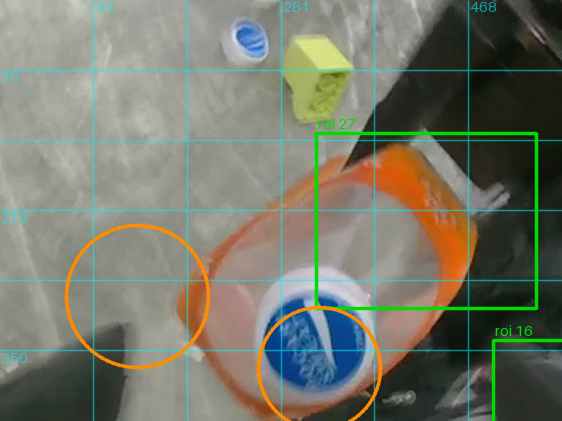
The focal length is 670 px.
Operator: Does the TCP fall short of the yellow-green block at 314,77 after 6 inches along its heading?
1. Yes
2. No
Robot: 1
